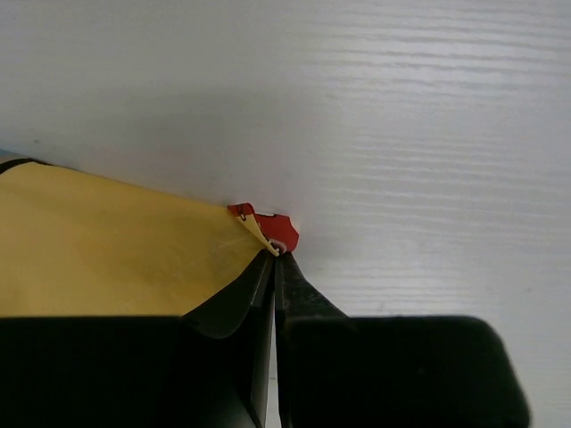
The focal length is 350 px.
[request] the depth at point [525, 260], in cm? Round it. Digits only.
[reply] 15
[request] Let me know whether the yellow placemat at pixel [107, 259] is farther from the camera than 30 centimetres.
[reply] no
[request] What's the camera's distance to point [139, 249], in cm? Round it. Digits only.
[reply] 14
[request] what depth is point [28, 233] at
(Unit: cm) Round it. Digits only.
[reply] 14
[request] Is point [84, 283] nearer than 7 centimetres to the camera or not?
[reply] no
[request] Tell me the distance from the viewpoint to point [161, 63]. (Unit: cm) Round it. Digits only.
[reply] 13
